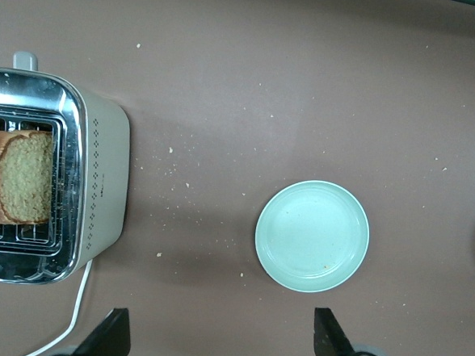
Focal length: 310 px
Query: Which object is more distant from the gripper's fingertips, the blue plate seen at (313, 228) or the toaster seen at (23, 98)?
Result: blue plate
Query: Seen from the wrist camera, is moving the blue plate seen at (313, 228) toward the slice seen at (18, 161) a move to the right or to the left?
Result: left
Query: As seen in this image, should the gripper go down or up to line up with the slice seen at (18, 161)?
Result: up
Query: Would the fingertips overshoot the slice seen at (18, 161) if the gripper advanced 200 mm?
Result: yes
